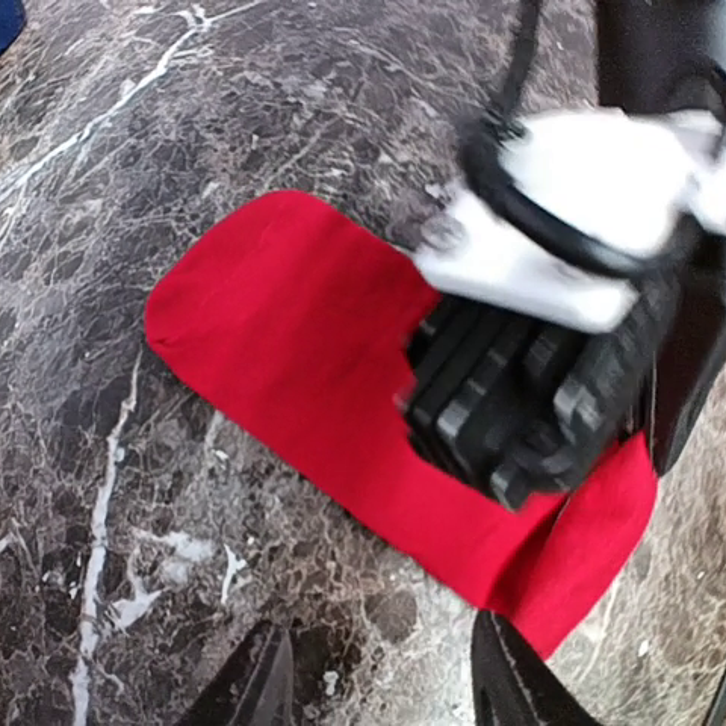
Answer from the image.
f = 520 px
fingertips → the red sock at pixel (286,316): 10.9 cm
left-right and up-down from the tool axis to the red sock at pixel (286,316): left: 3.0 cm, up: 3.0 cm
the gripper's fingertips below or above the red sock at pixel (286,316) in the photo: below
